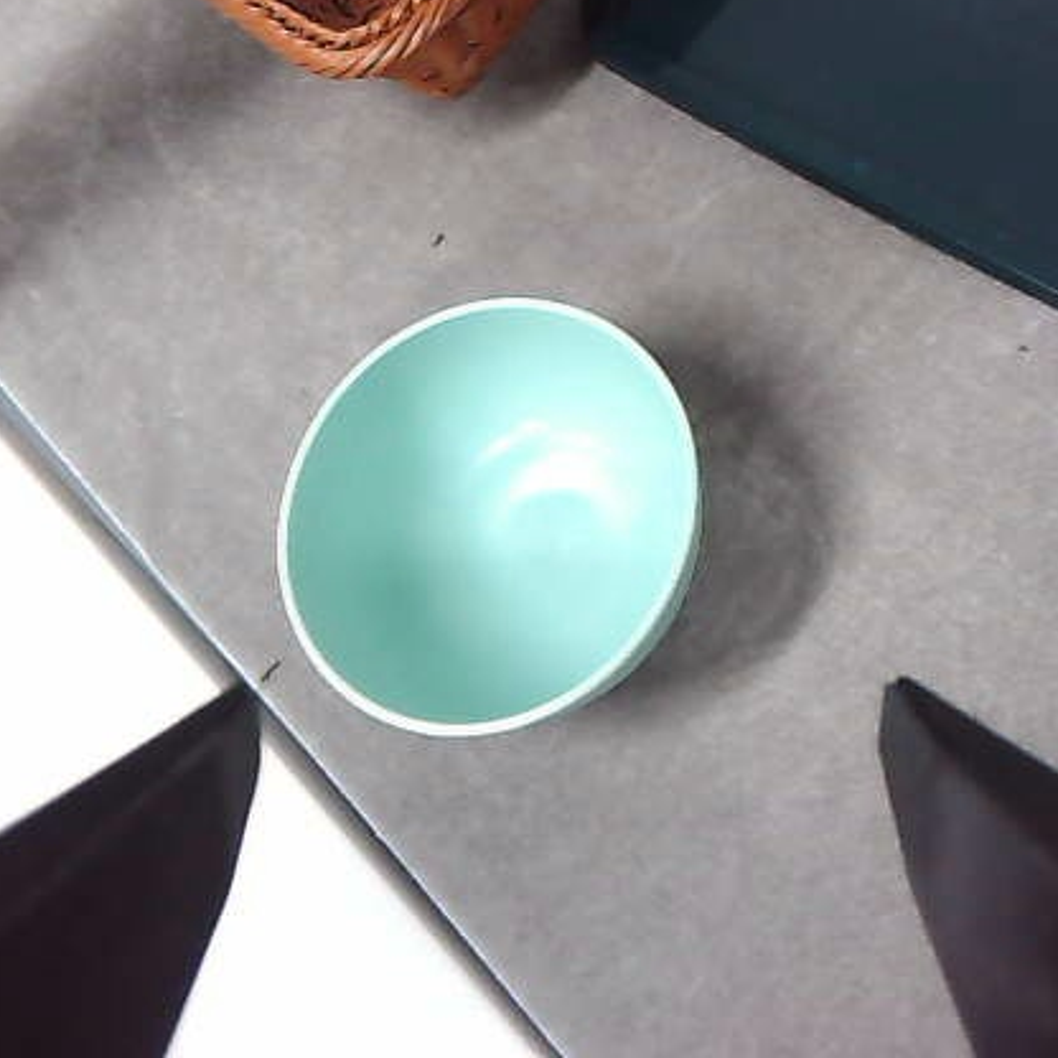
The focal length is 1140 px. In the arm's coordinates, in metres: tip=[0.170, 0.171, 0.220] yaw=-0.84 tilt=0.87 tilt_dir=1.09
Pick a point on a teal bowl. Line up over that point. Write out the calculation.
Teal bowl: pixel (489, 517)
Going straight down, the gripper lands at: (866, 865)
Offset right in the picture: about -0.105 m
Offset up in the picture: about 0.103 m
Picture right, in the arm's axes = (cos(yaw), sin(yaw)) = (cos(-0.84), sin(-0.84)) = (0.667, -0.745)
Picture up, in the arm's axes = (-sin(yaw), cos(yaw)) = (0.745, 0.667)
Move = offset right * picture right + offset up * picture up = -0.105 * (0.667, -0.745) + 0.103 * (0.745, 0.667) = (0.007, 0.147) m
Goal = tip + move = (0.170, 0.171) + (0.007, 0.147) = (0.177, 0.318) m
Length of the move = sqrt(0.007^2 + 0.147^2) = 0.147 m
Lined up before moving (within 0.02 m)? 0.147 >= 0.02, so no
